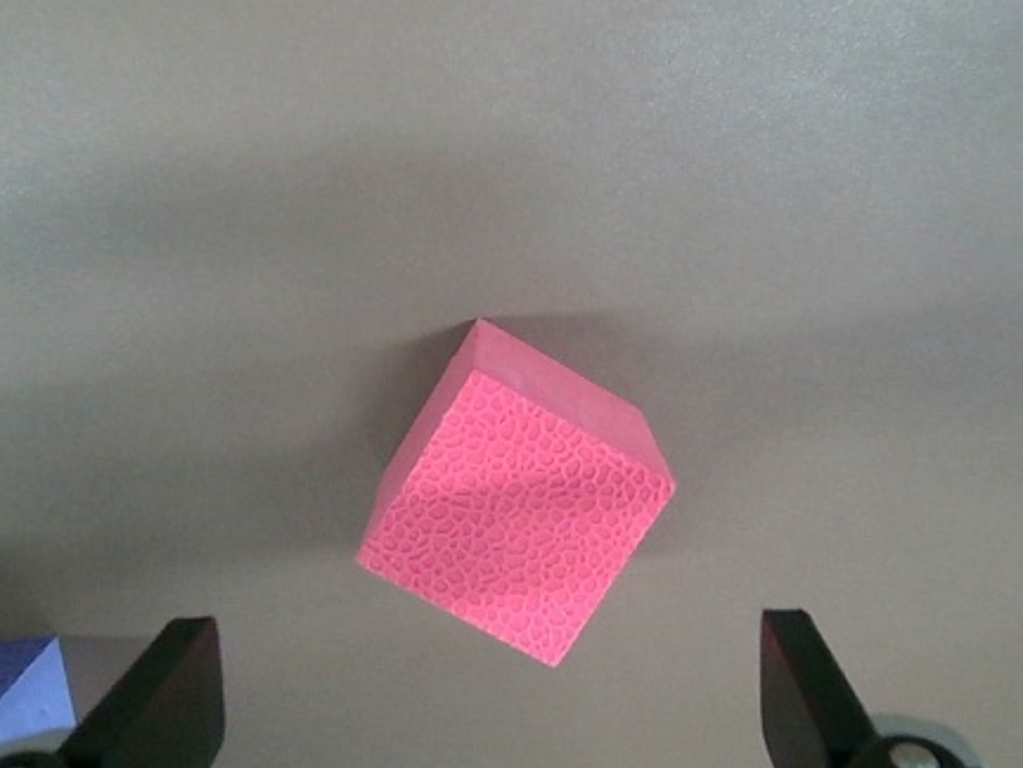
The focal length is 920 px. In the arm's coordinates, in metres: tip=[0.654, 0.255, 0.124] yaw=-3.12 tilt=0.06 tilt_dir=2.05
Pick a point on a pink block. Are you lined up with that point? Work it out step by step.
Pink block: pixel (529, 480)
Going straight down, the gripper lands at: (499, 490)
Gap right in the image ~ 0.007 m
Gap up in the image ~ 0.002 m
Image right, in the arm's axes = (cos(yaw), sin(yaw)) = (cos(-3.12), sin(-3.12)) = (-1.000, -0.022)
Image up, in the arm's axes = (-sin(yaw), cos(yaw)) = (0.022, -1.000)
Move = gap right * image right + gap up * image up = 0.007 * (-1.000, -0.022) + 0.002 * (0.022, -1.000) = (-0.007, -0.002) m
Goal = tip + move = (0.654, 0.255) + (-0.007, -0.002) = (0.647, 0.253) m
Length of the move = sqrt((-0.007)**2 + (-0.002)**2) = 0.007 m
Lined up (within 0.02 m)? 0.007 < 0.02, so yes
